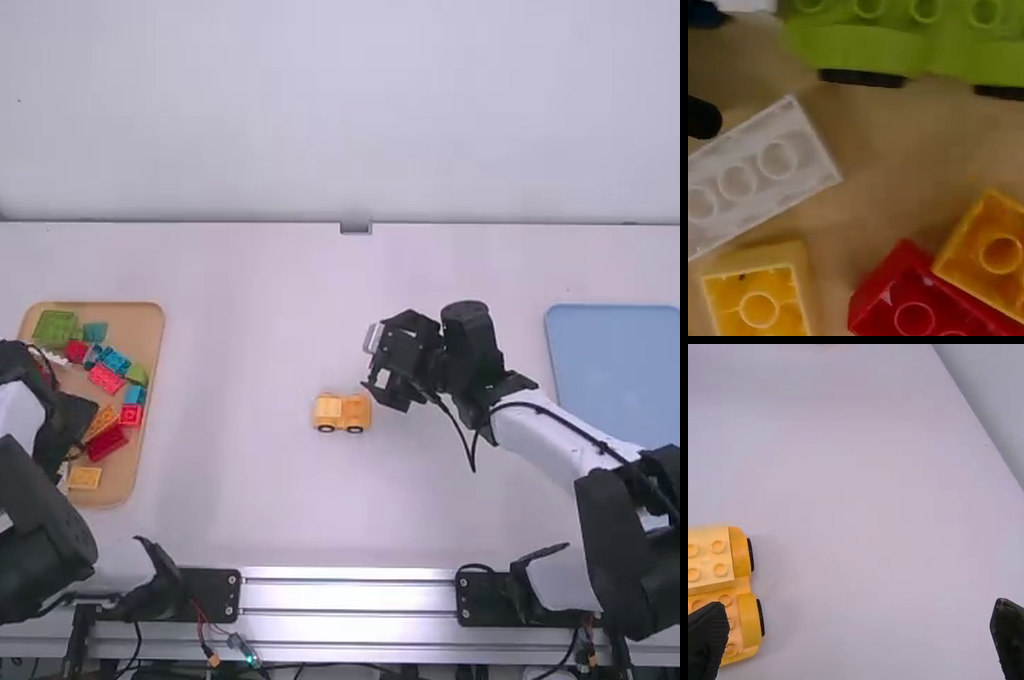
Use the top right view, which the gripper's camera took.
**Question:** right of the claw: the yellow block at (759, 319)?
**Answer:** No

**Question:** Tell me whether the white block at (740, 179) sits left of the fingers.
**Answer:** Yes

